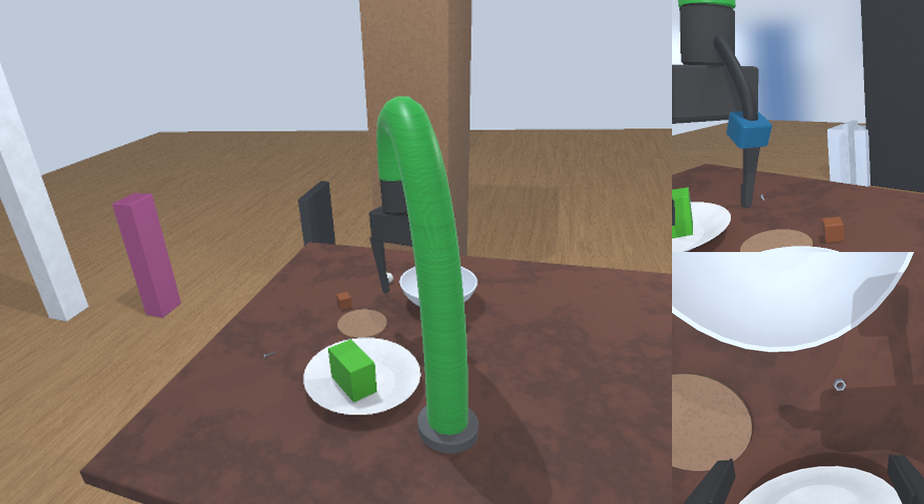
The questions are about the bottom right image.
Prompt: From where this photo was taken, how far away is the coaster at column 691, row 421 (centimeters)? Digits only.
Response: 20.2

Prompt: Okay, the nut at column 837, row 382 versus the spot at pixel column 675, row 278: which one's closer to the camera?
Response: spot at pixel column 675, row 278

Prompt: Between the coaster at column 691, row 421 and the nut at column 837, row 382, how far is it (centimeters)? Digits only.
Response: 13.5

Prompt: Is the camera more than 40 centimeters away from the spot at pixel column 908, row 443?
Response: No.

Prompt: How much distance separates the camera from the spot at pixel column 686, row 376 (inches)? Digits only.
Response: 7.4

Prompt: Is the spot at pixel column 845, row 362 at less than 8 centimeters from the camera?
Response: No.

